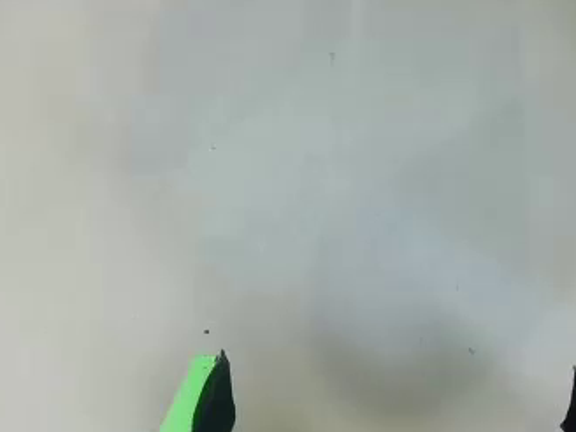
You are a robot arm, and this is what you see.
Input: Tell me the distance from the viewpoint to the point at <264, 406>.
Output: I'd estimate 252 millimetres.
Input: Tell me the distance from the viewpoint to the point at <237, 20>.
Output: I'd estimate 268 millimetres.
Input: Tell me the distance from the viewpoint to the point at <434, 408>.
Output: I'd estimate 251 millimetres.
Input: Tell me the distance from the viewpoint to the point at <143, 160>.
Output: I'd estimate 262 millimetres.
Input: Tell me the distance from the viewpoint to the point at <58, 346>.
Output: I'd estimate 255 millimetres.
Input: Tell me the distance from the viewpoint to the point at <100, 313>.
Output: I'd estimate 256 millimetres.
